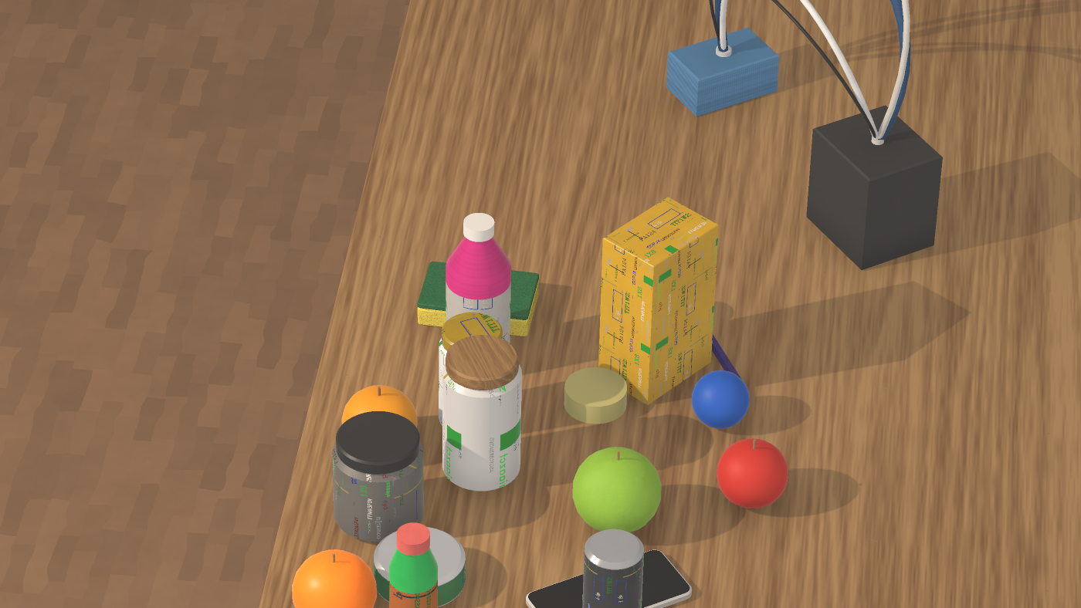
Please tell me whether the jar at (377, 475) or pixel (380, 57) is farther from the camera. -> Pixel (380, 57)
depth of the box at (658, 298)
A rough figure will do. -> 12 ft
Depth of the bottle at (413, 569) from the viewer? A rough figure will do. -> 11 ft
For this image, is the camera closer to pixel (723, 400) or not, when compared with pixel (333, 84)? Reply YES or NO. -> YES
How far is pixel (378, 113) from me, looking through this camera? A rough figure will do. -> 18 ft
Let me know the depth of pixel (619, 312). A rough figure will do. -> 12 ft
